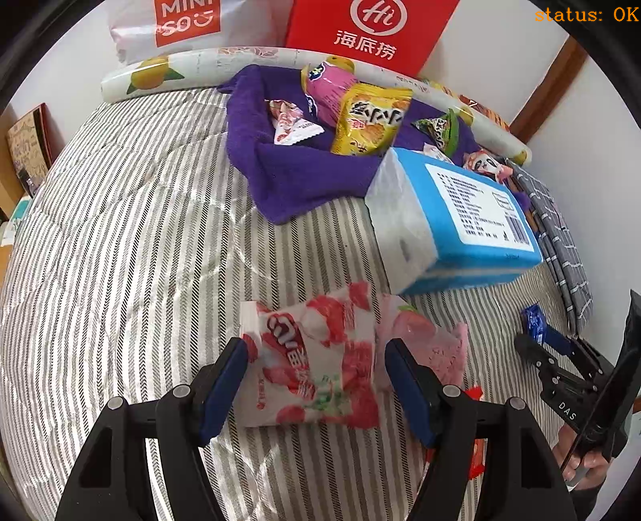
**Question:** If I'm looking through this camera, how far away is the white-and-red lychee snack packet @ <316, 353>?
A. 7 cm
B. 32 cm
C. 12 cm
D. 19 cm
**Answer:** C. 12 cm

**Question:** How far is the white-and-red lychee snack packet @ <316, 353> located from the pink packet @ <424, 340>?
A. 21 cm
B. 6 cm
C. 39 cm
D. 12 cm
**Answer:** B. 6 cm

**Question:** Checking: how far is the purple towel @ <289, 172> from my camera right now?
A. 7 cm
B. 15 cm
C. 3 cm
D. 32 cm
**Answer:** B. 15 cm

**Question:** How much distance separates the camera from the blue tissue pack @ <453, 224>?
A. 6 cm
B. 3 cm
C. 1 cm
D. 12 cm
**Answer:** D. 12 cm

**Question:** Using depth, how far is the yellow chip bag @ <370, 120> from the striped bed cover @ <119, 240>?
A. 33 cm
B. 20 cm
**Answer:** B. 20 cm

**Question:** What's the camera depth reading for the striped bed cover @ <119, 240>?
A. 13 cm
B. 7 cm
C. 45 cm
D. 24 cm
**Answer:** A. 13 cm

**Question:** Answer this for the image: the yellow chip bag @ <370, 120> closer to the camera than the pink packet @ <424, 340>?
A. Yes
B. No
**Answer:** B. No

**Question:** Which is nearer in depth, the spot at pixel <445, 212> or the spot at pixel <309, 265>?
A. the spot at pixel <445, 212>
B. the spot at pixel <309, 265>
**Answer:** A. the spot at pixel <445, 212>

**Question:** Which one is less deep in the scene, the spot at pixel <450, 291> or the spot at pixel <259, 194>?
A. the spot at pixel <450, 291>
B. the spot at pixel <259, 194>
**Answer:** B. the spot at pixel <259, 194>

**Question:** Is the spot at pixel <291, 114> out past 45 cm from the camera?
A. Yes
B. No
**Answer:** B. No

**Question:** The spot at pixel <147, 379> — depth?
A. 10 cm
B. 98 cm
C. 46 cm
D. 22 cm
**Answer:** A. 10 cm

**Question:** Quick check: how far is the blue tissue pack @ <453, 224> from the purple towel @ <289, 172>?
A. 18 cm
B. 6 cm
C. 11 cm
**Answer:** C. 11 cm

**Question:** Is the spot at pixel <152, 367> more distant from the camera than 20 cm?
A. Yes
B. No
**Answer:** B. No

